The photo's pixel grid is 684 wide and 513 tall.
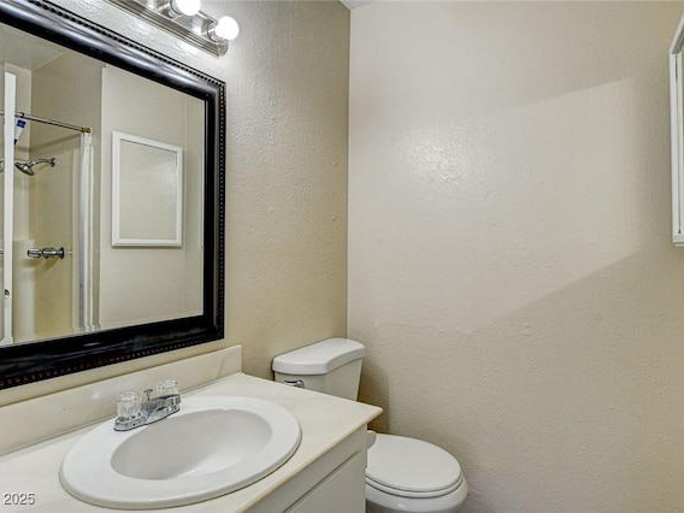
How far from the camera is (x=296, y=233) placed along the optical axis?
5.25ft

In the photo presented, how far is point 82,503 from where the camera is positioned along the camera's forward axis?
2.18ft

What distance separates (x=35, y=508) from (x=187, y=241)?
2.40ft

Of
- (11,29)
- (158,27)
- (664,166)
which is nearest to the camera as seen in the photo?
(11,29)

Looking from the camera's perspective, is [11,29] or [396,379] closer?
[11,29]

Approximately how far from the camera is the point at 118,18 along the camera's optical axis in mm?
1016

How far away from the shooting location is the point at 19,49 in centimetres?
86

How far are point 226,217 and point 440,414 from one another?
48.0 inches

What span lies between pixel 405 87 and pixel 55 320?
1.57 metres

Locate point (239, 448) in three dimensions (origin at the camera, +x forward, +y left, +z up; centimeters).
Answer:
(101, 27, -50)

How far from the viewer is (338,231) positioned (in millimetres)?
1864

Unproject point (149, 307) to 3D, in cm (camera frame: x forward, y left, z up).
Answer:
(112, 55, -15)

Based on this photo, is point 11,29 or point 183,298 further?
point 183,298

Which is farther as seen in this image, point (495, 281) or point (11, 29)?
point (495, 281)

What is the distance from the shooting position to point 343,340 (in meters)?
1.76

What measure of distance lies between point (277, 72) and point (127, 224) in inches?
32.2

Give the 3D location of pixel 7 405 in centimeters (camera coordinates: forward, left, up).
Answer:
(83, 70, -31)

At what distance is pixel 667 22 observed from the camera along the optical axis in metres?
1.29

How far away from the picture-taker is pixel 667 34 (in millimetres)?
1289

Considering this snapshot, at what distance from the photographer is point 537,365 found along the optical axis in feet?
4.90

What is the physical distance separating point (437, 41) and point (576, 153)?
0.77 m

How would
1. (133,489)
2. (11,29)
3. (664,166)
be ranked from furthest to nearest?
(664,166), (11,29), (133,489)

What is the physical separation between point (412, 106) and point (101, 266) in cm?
138
